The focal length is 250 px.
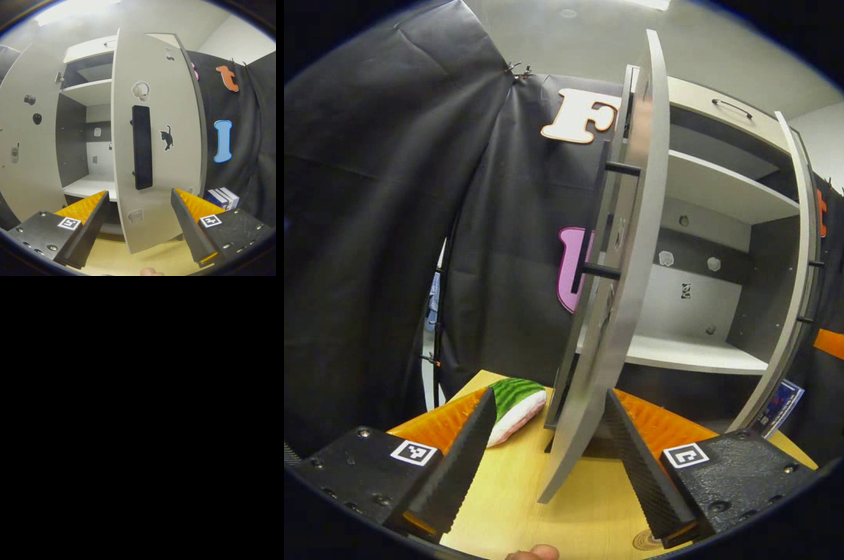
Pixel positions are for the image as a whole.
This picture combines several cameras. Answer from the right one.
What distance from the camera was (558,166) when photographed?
27.06 inches

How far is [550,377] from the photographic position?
73.3 centimetres

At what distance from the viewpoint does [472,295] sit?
68.6cm

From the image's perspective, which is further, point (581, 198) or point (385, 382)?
point (581, 198)

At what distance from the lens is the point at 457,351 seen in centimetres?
68.1

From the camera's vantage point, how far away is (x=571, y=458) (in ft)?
0.531

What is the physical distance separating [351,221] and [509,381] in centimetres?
50.8

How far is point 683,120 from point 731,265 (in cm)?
49.3

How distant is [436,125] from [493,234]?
40.3 centimetres

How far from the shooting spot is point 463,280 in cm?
66.7

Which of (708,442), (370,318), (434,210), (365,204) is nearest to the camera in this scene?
(708,442)

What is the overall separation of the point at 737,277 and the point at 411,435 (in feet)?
2.747

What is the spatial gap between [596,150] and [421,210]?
0.545 m

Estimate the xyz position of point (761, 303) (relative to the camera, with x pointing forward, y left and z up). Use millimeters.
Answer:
(517, -541, -71)

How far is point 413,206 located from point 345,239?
7.58 inches

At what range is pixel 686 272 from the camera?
64.8 centimetres

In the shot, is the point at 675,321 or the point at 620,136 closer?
the point at 620,136

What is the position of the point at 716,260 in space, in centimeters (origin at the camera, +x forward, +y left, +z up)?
(64.1, -45.7, 6.6)

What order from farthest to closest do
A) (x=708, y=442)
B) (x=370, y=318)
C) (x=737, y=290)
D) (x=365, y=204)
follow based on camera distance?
(x=737, y=290) > (x=370, y=318) > (x=365, y=204) > (x=708, y=442)

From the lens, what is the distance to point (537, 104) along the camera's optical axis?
68.1 centimetres

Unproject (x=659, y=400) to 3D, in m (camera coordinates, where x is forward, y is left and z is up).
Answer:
(0.528, -0.243, -0.343)

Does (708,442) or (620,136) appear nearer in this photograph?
(708,442)

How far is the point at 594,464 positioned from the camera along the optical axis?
1.252ft
